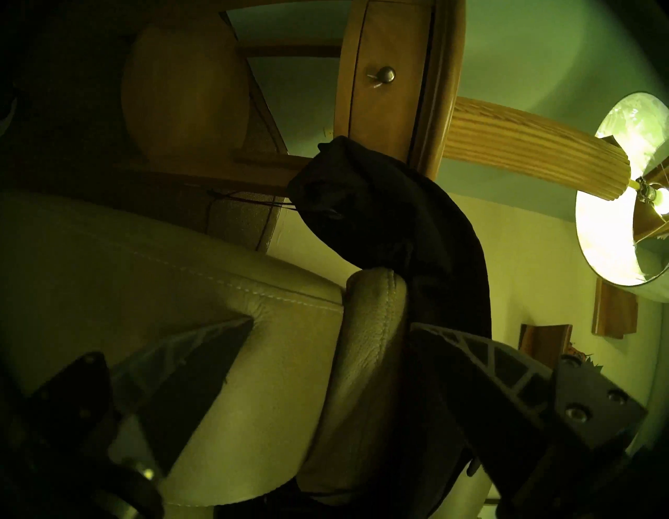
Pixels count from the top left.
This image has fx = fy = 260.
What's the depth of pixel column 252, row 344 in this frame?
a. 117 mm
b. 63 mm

a.

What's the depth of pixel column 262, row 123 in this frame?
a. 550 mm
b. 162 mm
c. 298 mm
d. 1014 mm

d.

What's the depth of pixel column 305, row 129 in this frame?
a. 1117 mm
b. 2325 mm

a.

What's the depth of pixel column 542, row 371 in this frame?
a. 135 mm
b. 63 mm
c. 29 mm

b.

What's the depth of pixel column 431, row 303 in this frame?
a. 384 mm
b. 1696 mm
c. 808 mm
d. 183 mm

d.

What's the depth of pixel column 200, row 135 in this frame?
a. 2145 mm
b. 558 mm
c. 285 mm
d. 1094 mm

b.

